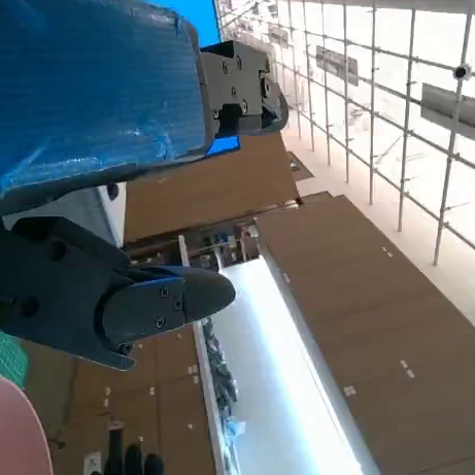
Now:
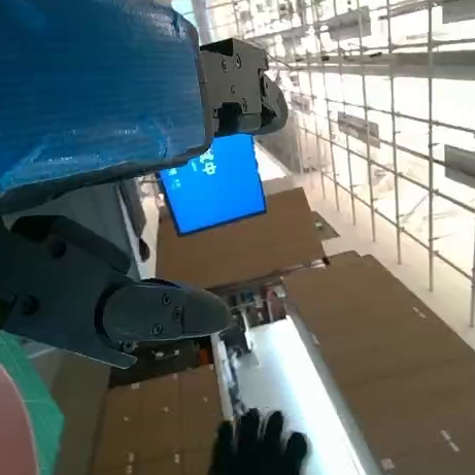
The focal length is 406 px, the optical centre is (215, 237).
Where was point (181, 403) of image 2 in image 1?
[156, 340]
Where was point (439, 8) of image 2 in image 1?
out of view
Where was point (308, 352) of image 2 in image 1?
[279, 290]
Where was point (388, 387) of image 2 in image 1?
[354, 322]
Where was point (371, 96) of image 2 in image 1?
[352, 29]
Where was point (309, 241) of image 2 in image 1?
[284, 183]
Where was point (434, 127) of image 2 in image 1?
[413, 63]
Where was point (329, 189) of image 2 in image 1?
[305, 128]
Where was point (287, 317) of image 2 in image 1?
[260, 257]
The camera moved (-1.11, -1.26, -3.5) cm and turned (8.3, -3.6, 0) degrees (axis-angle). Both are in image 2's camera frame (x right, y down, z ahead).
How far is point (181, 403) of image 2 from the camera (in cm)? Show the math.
In image 1: (156, 340)
Lens distortion: small
Corrected for the turn = (156, 340) rotated by (-8.3, 3.6, 0) degrees = (180, 404)
Shift in x = 180 - 181 = -1 px, too small to triangulate
Estimated depth ≈ 260.2 cm
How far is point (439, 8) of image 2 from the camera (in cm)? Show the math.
In image 1: out of view, so can't triangulate
Estimated depth ≈ 307.3 cm
